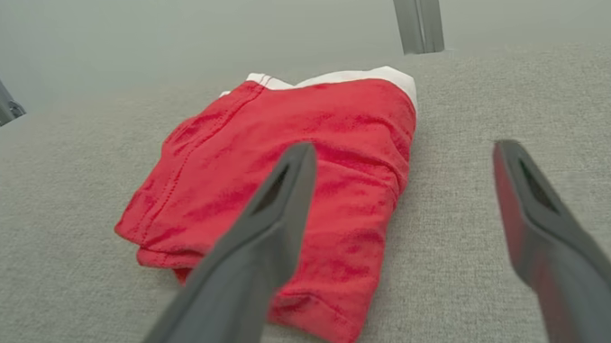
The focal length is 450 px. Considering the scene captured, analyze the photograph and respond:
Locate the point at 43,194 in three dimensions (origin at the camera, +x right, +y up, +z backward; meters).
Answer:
(-0.215, -0.018, -0.414)

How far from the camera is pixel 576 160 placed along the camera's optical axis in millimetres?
250

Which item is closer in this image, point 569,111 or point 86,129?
point 569,111

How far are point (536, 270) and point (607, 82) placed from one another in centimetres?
31.0

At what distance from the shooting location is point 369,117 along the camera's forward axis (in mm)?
268

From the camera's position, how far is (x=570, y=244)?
0.070 m

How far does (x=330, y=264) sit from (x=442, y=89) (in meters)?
0.215

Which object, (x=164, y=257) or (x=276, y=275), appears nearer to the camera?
(x=276, y=275)

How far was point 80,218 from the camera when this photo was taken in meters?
0.367

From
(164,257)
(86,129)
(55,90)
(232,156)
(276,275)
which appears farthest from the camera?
(55,90)

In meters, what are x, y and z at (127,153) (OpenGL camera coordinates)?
(-0.157, 0.018, -0.431)

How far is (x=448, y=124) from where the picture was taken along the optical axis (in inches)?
12.49

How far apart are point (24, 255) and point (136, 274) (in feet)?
0.356

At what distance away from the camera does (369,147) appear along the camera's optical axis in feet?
0.829

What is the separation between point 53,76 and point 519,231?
1.224 meters

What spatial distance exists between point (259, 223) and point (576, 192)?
21.5 centimetres

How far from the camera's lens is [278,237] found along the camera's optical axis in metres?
0.088

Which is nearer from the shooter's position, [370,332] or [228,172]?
[370,332]

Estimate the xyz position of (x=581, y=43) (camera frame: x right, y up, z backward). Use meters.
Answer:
(0.262, 0.121, -0.378)

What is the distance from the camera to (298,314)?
207 mm

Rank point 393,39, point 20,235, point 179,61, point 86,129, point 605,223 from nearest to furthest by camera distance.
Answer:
point 605,223, point 20,235, point 86,129, point 393,39, point 179,61

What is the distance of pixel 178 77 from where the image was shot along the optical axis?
98.1cm

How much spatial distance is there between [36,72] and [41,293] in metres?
0.977
